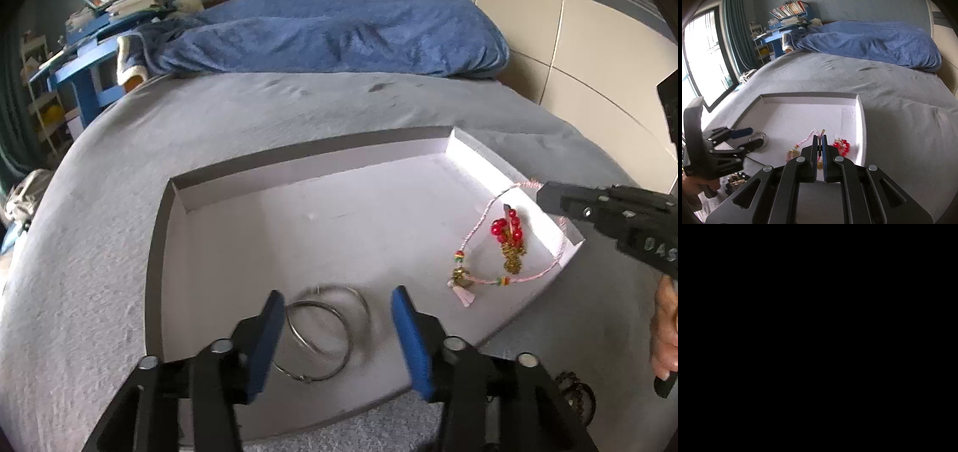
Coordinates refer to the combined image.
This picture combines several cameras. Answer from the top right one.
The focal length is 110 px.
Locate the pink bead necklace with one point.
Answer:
(809,138)

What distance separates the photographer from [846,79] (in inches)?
14.52

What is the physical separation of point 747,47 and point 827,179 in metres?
2.211

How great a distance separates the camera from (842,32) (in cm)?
75.0

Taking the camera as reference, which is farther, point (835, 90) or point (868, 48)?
point (868, 48)

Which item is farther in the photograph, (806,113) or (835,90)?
(835,90)

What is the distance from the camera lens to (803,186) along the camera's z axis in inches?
5.35

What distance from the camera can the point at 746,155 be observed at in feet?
0.598

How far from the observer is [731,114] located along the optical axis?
0.999ft

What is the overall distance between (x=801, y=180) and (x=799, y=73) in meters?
0.481

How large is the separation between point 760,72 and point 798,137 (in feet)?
1.818

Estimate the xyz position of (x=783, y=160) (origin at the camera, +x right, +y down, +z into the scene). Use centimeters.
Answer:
(-6.3, 8.7, 17.2)

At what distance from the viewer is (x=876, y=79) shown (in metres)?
0.351

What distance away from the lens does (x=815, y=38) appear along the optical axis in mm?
738

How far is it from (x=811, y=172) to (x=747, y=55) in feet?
7.152

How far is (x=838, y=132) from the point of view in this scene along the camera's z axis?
0.666 ft

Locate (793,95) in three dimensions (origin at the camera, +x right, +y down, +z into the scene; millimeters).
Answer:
(-67, -47, 273)

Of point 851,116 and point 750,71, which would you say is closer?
point 851,116
